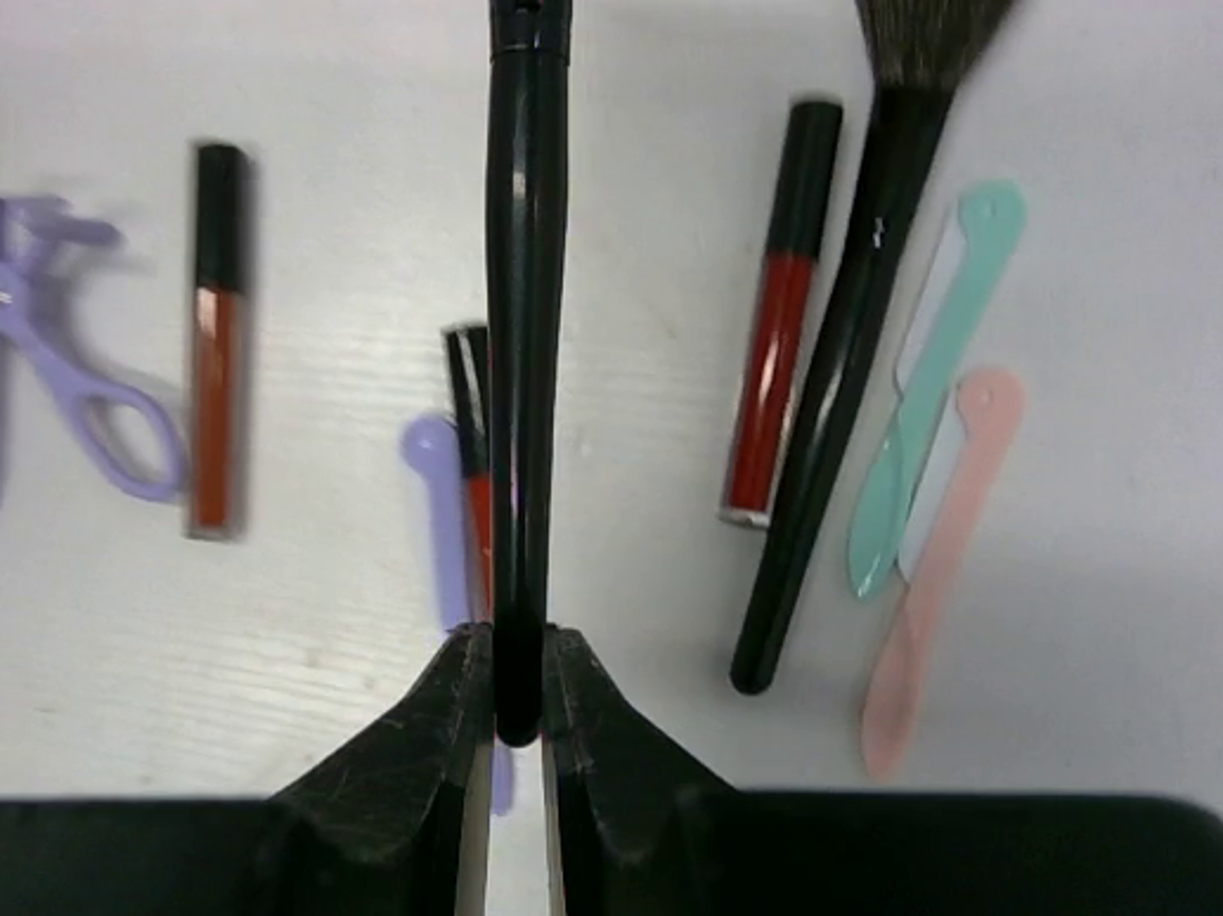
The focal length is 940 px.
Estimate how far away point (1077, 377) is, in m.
0.22
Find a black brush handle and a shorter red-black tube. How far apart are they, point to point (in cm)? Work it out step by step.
Black brush handle: pixel (907, 128), depth ≈ 22.1 cm
Shorter red-black tube: pixel (800, 207), depth ≈ 22.4 cm
Gap across the image ≈ 3.1 cm
Depth gap = 22.4 - 22.1 = 0.3 cm
Distance = √(gap across the image² + depth gap²) = √(3.1² + 0.3²) = 3.1 cm
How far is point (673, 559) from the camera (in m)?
0.24
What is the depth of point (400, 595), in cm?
24.8
